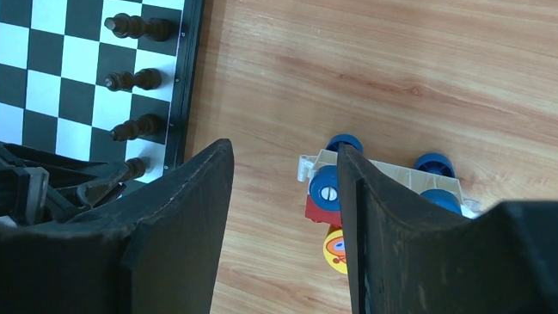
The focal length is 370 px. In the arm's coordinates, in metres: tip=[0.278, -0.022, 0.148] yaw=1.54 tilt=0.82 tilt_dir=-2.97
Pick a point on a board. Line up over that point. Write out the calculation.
Board: at (29, 52)
Where the gripper would land: (329, 115)
Error right in the picture ≈ -0.258 m
Error up in the picture ≈ 0.052 m
Picture right, in the arm's axes = (cos(yaw), sin(yaw)) = (cos(1.54), sin(1.54)) = (0.031, 1.000)
Picture up, in the arm's axes = (-sin(yaw), cos(yaw)) = (-1.000, 0.031)
Move = error right × picture right + error up × picture up = -0.258 × (0.031, 1.000) + 0.052 × (-1.000, 0.031) = (-0.060, -0.256) m
Goal = tip + move = (0.278, -0.022) + (-0.060, -0.256) = (0.218, -0.278) m
Length of the move = √((-0.060)² + (-0.256)²) = 0.263 m
Already lined up (within 0.02 m)? 0.263 ≥ 0.02, so no
